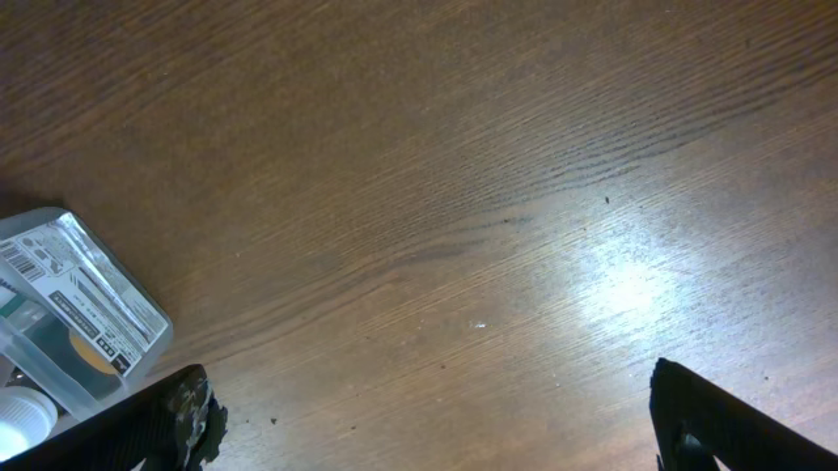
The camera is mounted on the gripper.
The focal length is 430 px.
Query: What's the distance from the claw tips to the label?
Result: Estimated at 0.231 m.
